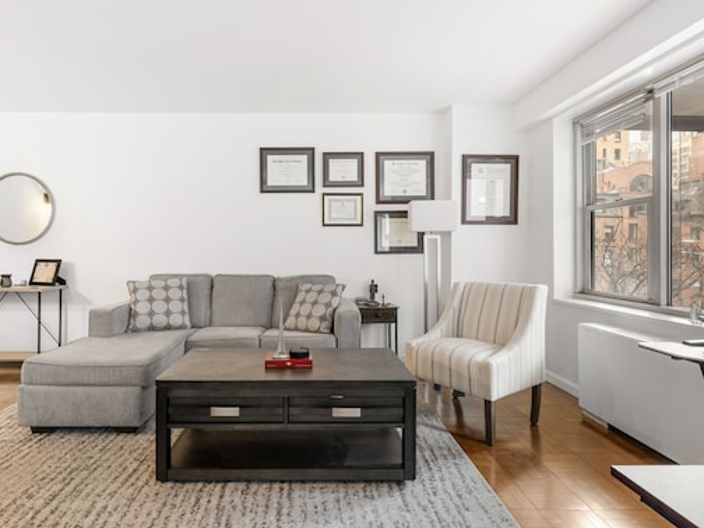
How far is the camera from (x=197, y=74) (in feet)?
12.2

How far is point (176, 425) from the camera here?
2302mm

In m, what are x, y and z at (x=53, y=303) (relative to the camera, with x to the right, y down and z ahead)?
(-2.89, 0.39, 4.67)

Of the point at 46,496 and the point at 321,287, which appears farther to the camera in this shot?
the point at 321,287

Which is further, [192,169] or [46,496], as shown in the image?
[192,169]

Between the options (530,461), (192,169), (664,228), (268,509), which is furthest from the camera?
(192,169)

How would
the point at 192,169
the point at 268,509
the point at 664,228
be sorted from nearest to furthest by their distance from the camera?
the point at 268,509
the point at 664,228
the point at 192,169

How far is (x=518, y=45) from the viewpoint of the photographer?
3.33 m

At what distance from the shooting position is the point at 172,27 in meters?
2.93

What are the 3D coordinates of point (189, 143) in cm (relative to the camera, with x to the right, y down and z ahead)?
(-157, -117, 471)

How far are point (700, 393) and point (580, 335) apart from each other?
1.02 meters

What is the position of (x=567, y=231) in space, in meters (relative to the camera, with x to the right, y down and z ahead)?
(1.81, -0.28, 4.30)

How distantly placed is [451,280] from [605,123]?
1764 millimetres

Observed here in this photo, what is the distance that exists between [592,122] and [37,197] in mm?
4988

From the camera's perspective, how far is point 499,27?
120 inches

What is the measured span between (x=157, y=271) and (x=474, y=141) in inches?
128

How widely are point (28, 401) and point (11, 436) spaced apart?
0.22 m

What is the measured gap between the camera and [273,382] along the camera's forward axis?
2.33 m

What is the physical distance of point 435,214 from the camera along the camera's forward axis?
4.18 m

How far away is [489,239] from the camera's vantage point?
4.74m

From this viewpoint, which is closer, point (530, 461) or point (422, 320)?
point (530, 461)

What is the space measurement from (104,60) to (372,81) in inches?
78.1

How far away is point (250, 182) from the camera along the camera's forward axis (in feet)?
15.6
